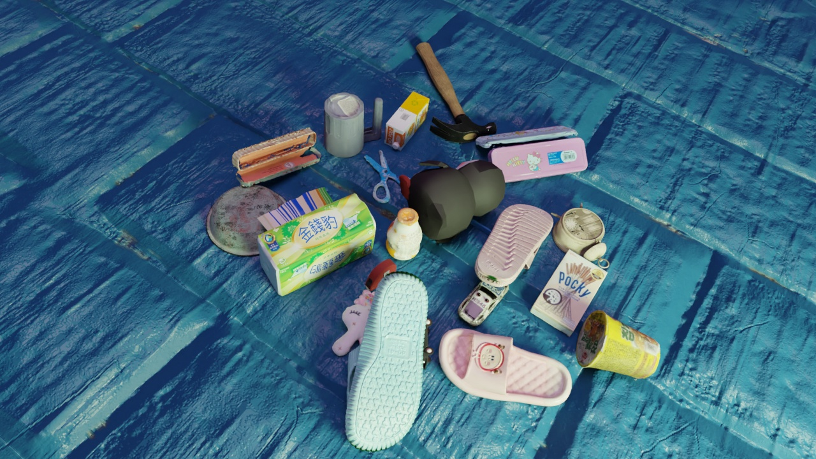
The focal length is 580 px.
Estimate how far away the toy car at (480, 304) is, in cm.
102.1
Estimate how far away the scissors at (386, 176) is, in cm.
117.9
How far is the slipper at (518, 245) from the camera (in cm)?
107.3
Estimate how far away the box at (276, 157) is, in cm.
112.1
